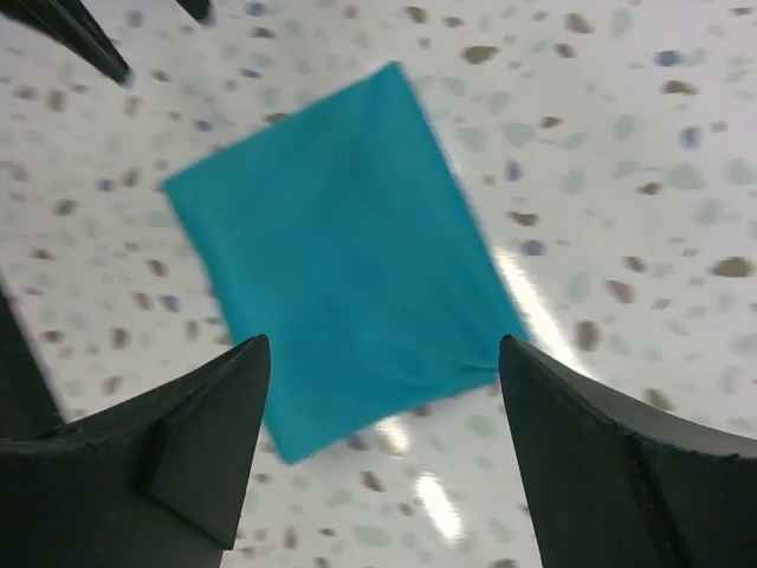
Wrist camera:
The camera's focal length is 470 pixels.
will need to grip the teal cloth, how wide is it -> 0.200 m wide.
Estimate the distance from the camera to the teal cloth. -> Roughly 0.347 m from the viewpoint.
